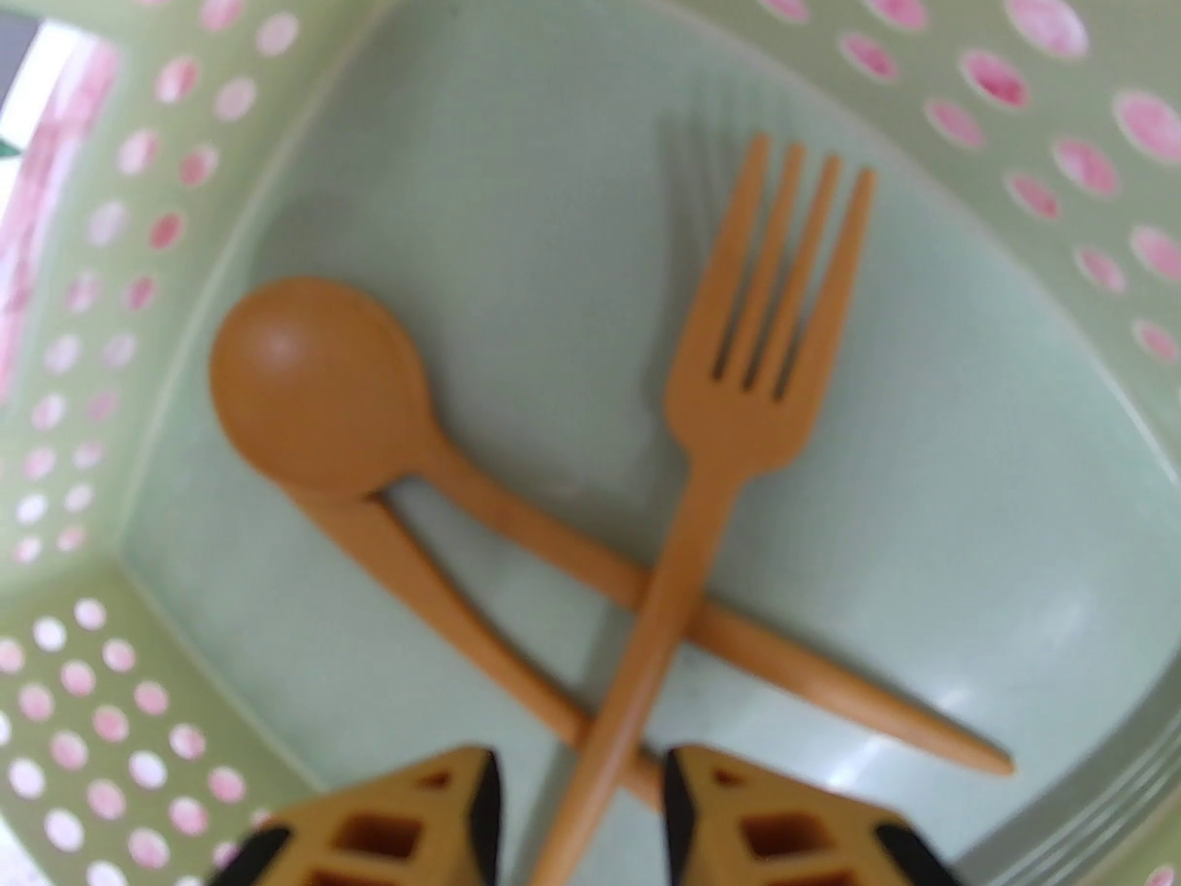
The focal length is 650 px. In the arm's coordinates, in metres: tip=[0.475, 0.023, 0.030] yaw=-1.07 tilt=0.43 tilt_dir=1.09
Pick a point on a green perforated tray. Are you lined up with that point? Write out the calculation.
Green perforated tray: pixel (97, 718)
Spot straight below the gripper: (620, 729)
Gap right in the picture ≈ -0.117 m
Gap up in the picture ≈ -0.014 m
Picture right, in the arm's axes = (cos(yaw), sin(yaw)) = (cos(-1.07), sin(-1.07)) = (0.480, -0.877)
Picture up, in the arm's axes = (-sin(yaw), cos(yaw)) = (0.877, 0.480)
Move = gap right × picture right + gap up × picture up = -0.117 × (0.480, -0.877) + (-0.014) × (0.877, 0.480) = (-0.068, 0.096) m
New position = tip + move = (0.475, 0.023) + (-0.068, 0.096) = (0.407, 0.119) m
Length of the move = √((-0.068)² + 0.096²) = 0.118 m
Lined up (within 0.02 m)? 0.118 ≥ 0.02, so no
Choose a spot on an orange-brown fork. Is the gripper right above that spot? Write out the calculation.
Orange-brown fork: pixel (747, 378)
Spot straight below the gripper: (620, 729)
Gap right in the picture ≈ 0.019 m
Gap up in the picture ≈ 0.060 m
Picture right, in the arm's axes = (cos(yaw), sin(yaw)) = (cos(-1.07), sin(-1.07)) = (0.480, -0.877)
Picture up, in the arm's axes = (-sin(yaw), cos(yaw)) = (0.877, 0.480)
Move = gap right × picture right + gap up × picture up = 0.019 × (0.480, -0.877) + 0.060 × (0.877, 0.480) = (0.062, 0.012) m
New position = tip + move = (0.475, 0.023) + (0.062, 0.012) = (0.537, 0.035) m
Length of the move = √(0.062² + 0.012²) = 0.063 m
Lined up (within 0.02 m)? 0.063 ≥ 0.02, so no
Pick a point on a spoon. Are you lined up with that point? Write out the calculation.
Spoon: pixel (320, 378)
Spot straight below the gripper: (620, 729)
Gap right in the picture ≈ -0.049 m
Gap up in the picture ≈ 0.061 m
Picture right, in the arm's axes = (cos(yaw), sin(yaw)) = (cos(-1.07), sin(-1.07)) = (0.480, -0.877)
Picture up, in the arm's axes = (-sin(yaw), cos(yaw)) = (0.877, 0.480)
Move = gap right × picture right + gap up × picture up = -0.049 × (0.480, -0.877) + 0.061 × (0.877, 0.480) = (0.030, 0.072) m
New position = tip + move = (0.475, 0.023) + (0.030, 0.072) = (0.505, 0.095) m
Length of the move = √(0.030² + 0.072²) = 0.078 m
Lined up (within 0.02 m)? 0.078 ≥ 0.02, so no
